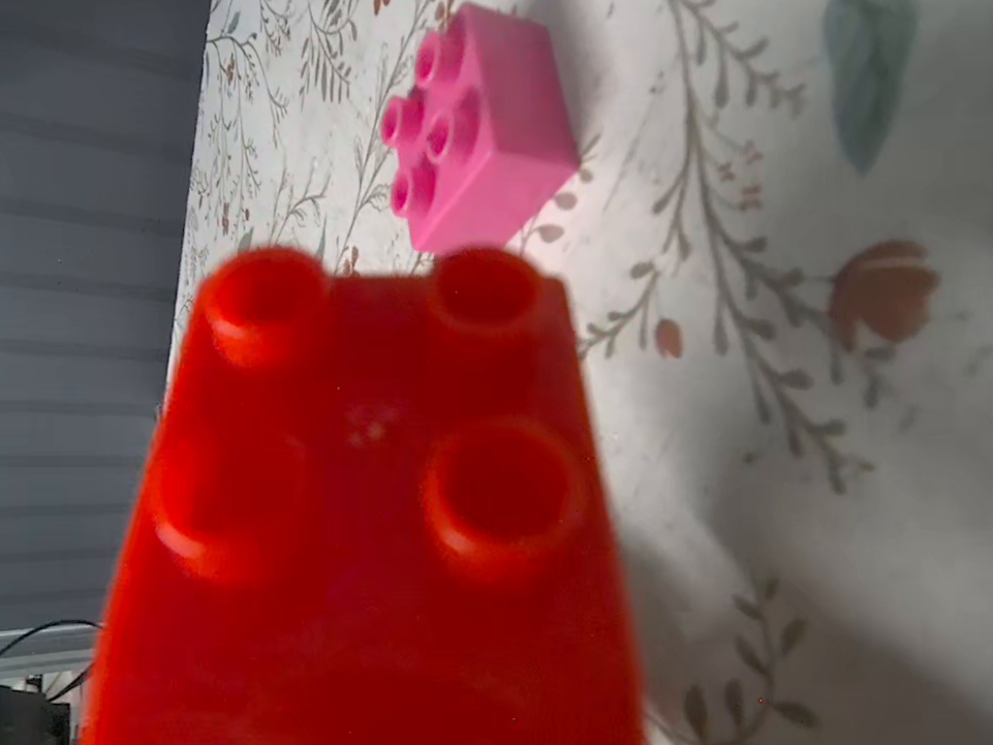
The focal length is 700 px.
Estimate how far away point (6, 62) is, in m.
0.444
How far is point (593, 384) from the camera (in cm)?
12.1
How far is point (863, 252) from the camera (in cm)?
8.1
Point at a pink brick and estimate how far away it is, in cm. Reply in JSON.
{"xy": [476, 130], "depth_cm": 12.2}
